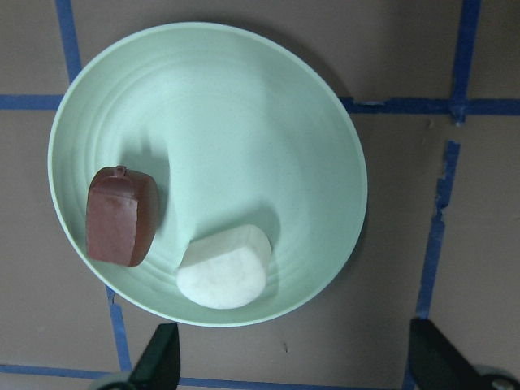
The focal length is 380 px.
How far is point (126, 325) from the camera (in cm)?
31.1
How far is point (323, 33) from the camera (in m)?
0.220
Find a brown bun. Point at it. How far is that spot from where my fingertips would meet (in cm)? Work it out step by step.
Where the fingertips would meet: pixel (291, 331), depth: about 16.0 cm
Brown bun: pixel (122, 215), depth: about 22.2 cm
Forward = object depth - fingertip depth = 22.2 - 16.0 = 6.2 cm
Right of the fingertips: about -9.5 cm
Down from the fingertips: about -4.6 cm
Distance = sqrt(forward^2 + right^2 + down^2) = sqrt(6.2^2 + (-9.5)^2 + (-4.6)^2) = 12.2 cm
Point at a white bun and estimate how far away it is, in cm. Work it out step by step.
Position in the image: (223, 266)
Edges: (177, 285), (271, 257)
Apparent size = sqrt((271 - 177)^2 + (285 - 257)^2) = 98 px
True size: about 6.3 cm
Depth = focal length * true size / apparent size = 380 * 6.3 / 98 = 24.4 cm
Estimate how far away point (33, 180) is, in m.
0.270
